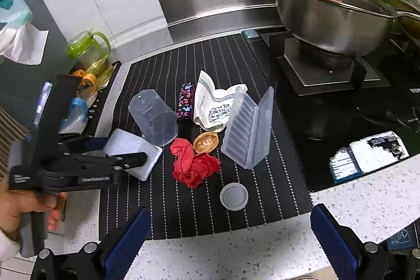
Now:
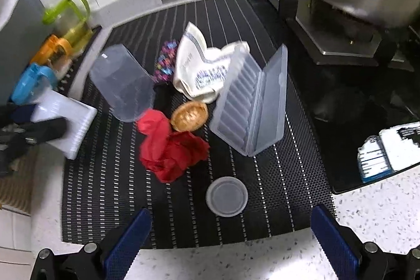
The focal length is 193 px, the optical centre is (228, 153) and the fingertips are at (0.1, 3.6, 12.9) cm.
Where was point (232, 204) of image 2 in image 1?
[238, 201]
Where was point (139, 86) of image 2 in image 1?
[166, 120]
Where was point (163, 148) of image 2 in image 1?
[190, 164]
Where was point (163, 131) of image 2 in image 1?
[189, 153]
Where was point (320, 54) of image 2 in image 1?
[302, 87]
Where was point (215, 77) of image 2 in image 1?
[222, 113]
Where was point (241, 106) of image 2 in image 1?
[242, 134]
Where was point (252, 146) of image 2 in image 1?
[250, 162]
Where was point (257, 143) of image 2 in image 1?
[254, 159]
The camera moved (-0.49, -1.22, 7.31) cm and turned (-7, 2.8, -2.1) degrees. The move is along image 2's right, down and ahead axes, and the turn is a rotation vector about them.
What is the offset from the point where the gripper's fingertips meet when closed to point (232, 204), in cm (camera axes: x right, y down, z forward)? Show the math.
In image 1: (238, 201)
Lens distortion: small
Corrected for the turn = (238, 201) rotated by (7, -2.8, 2.1) degrees = (227, 177)
Parallax in y = 177 − 204 = -27 px
Pixels from centre = 177 − 153 = 24 px
Depth = (focal length × move down − pixels from centre × move ahead) / parallax = (193 × (-1.22) − 24 × 7.31) / (-27) = (-235.46 − 175.44) / (-27) = -410.9 / (-27) = 15.2 cm
Right of the camera = (x − centre x) × depth / focal length = (232 − 228) × 15.2 / 193 = 0.3 cm
Down from the camera = (y − centre y) × depth / focal length = (204 − 153) × 15.2 / 193 = 4.0 cm
From the fingertips = (right, down, depth) − fingertips = (0.3, 4.0, 15.2) − (0.1, 3.6, 12.9) = (0.2, 0.4, 2.3) cm
Would closing now pinch that exact spot? no
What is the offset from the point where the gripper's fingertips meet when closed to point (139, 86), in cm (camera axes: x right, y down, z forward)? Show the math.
In image 1: (166, 120)
Lens distortion: too large to triangulate
Depth ≈ 17.6 cm
Right of the camera ≈ -9.2 cm
Down from the camera ≈ -6.9 cm
From the fingertips = (right, down, depth) − fingertips = (-9.2, -6.9, 17.6) − (0.1, 3.6, 12.9) = (-9.3, -10.5, 4.7) cm
Would closing now pinch that exact spot? no
